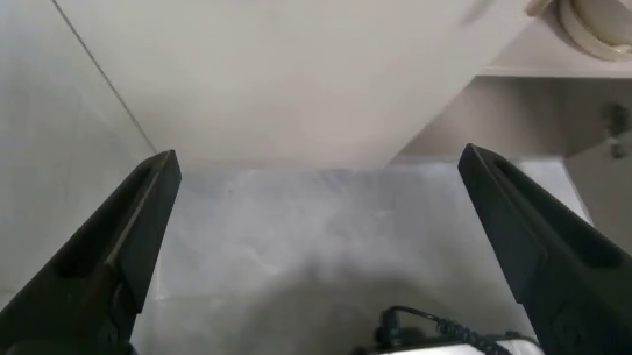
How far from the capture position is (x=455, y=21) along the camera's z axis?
0.320m

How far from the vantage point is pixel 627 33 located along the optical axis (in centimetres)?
45.3

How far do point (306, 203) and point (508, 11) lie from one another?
0.537 meters

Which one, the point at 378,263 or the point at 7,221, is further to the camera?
the point at 378,263

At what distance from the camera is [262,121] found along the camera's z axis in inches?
18.86

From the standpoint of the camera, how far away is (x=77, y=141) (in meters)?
0.375

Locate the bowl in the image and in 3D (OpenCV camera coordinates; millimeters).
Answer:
(620,4), at (330, -188, 429)

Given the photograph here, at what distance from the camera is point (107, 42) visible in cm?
29.7

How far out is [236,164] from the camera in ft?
2.090

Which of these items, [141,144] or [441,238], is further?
[441,238]

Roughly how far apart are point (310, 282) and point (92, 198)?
0.446m

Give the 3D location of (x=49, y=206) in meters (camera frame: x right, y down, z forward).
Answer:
(-0.238, 0.026, 0.325)

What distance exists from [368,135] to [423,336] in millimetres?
295

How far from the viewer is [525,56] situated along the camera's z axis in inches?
18.36

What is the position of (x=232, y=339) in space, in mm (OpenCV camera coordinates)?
(-155, 299, 693)

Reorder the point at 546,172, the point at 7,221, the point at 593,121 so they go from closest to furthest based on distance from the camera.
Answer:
the point at 7,221 → the point at 593,121 → the point at 546,172

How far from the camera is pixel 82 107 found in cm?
37.8

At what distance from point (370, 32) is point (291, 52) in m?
0.071
